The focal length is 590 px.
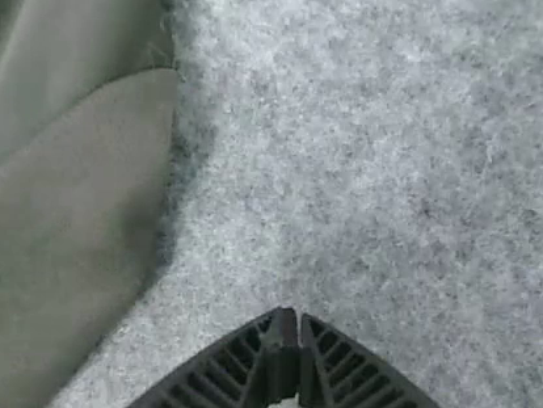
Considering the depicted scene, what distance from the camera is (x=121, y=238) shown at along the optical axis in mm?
133

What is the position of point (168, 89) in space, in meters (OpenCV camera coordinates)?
(-0.022, -0.025, 0.135)

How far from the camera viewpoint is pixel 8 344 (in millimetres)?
130

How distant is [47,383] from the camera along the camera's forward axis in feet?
0.443

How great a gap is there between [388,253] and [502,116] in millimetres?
43

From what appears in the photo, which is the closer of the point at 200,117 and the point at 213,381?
the point at 213,381

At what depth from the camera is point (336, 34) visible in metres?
0.146

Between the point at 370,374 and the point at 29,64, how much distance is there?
97 mm

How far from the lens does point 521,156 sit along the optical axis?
0.134 meters

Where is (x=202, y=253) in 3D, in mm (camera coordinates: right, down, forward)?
(-16, 12, 144)

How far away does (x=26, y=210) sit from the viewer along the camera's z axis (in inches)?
5.07

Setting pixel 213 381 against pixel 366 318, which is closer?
pixel 213 381

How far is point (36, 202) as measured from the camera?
5.09 inches

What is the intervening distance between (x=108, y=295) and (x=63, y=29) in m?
0.059

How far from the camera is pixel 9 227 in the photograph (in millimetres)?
128

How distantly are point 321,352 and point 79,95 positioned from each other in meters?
0.075

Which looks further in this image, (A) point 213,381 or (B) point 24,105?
(B) point 24,105

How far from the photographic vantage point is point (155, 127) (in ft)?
0.439

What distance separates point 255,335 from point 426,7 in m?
0.088

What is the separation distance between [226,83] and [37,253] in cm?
5.8

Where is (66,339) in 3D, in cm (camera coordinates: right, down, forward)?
(-4.4, 2.9, 13.3)
